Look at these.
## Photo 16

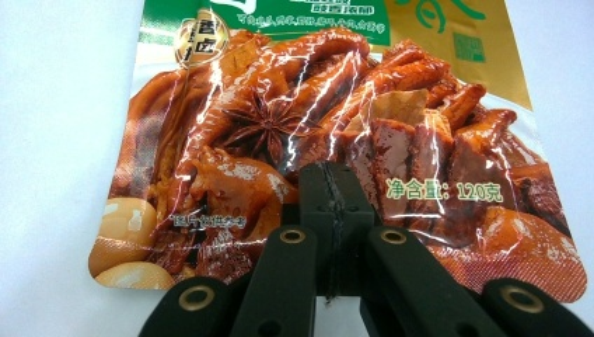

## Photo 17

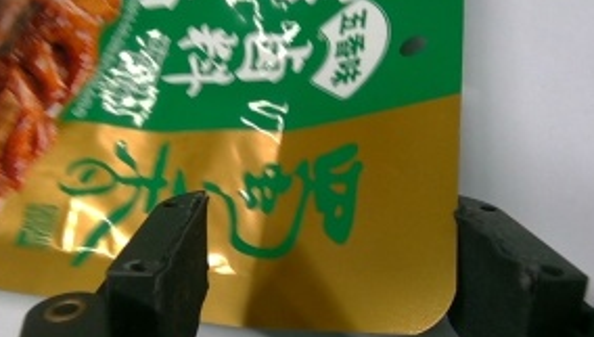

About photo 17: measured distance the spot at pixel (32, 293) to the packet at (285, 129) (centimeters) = 9.2
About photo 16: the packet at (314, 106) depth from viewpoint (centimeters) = 11.8
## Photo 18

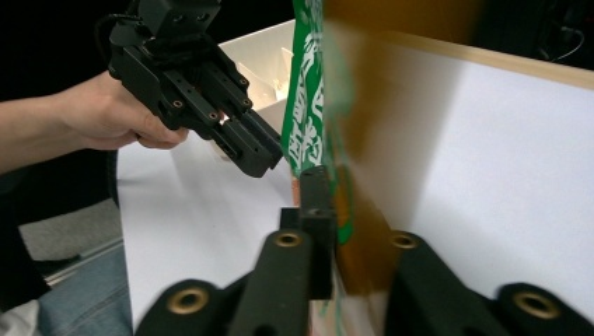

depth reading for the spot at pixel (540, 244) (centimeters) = 21.0
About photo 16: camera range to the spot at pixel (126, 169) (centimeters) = 11.4
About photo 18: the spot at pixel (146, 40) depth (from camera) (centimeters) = 20.6
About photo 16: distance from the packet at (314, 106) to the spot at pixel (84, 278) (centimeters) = 10.7
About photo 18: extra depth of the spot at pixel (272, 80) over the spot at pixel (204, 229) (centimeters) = 19.0
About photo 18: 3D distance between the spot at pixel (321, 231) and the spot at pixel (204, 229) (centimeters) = 23.2
